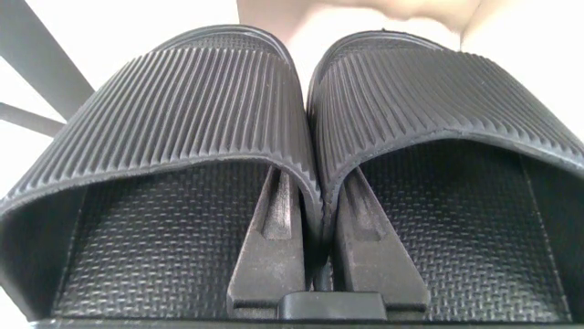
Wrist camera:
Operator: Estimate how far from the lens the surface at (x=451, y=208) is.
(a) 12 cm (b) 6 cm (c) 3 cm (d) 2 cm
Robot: a
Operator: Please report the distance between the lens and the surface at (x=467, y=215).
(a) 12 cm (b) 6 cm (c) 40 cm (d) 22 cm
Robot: a
